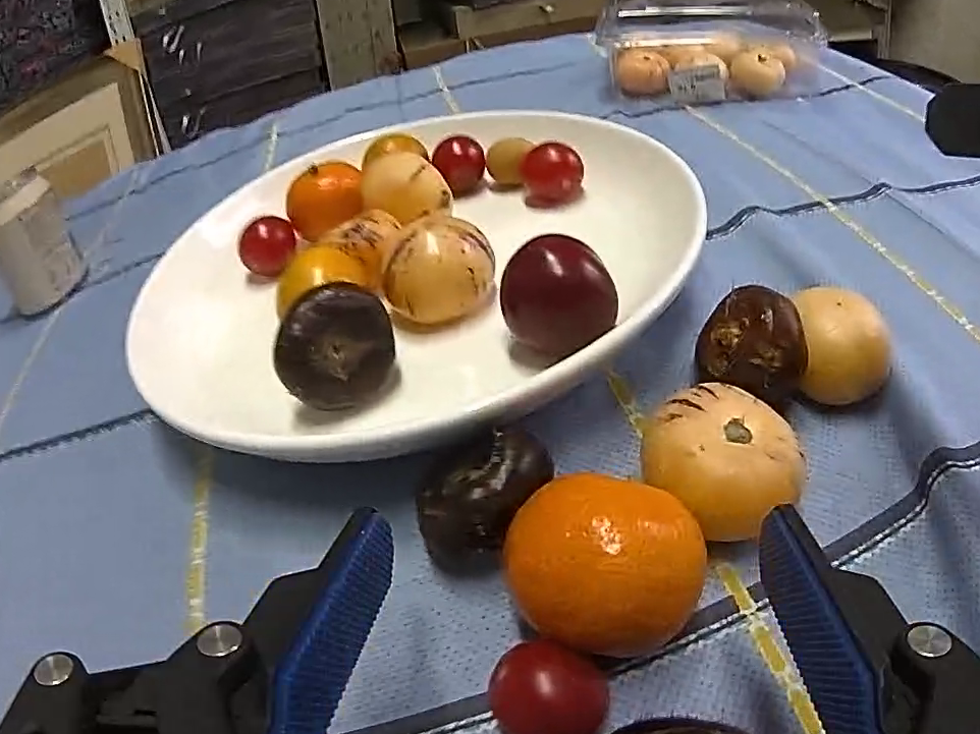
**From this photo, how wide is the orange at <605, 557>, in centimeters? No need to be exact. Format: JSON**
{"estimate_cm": 4}

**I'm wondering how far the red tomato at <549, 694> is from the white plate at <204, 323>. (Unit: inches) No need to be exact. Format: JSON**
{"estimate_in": 9}

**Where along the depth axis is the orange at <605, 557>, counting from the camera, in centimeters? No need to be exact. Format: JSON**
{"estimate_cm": 13}

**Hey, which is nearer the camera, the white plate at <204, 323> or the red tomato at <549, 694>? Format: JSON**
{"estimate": "red tomato"}

